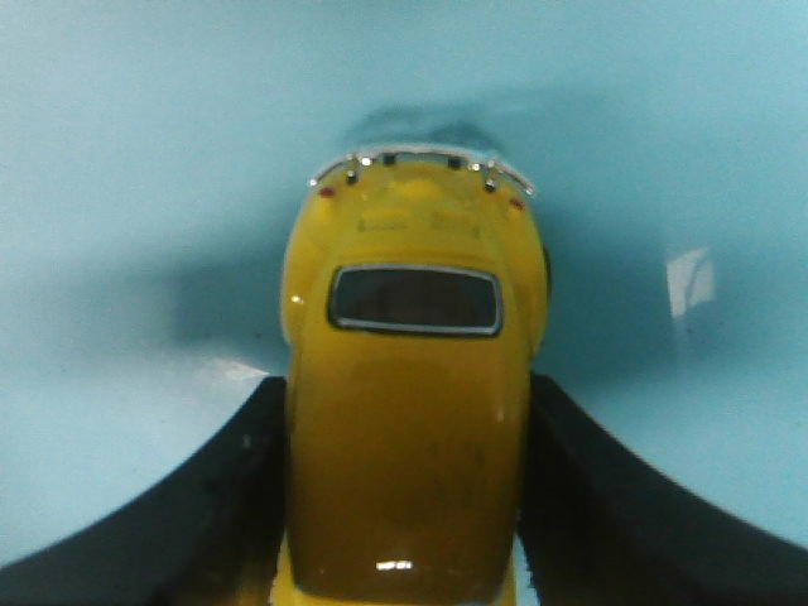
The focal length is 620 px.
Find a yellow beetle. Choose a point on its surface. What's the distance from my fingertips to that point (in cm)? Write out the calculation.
Where the fingertips would meet: at (402, 454), depth ≈ 11.6 cm
Yellow beetle: at (413, 297), depth ≈ 8.8 cm
Ahead = object depth − fingertip depth = 8.8 − 11.6 = -2.8 cm
Right of the fingertips ≈ 0.2 cm
Down from the fingertips ≈ -3.0 cm
Straight-line distance = √(ahead² + right² + down²) = √((-2.8)² + 0.2² + (-3.0)²) = 4.1 cm
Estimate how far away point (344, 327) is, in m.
0.086
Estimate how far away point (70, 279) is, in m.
0.134
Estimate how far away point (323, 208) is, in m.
0.105
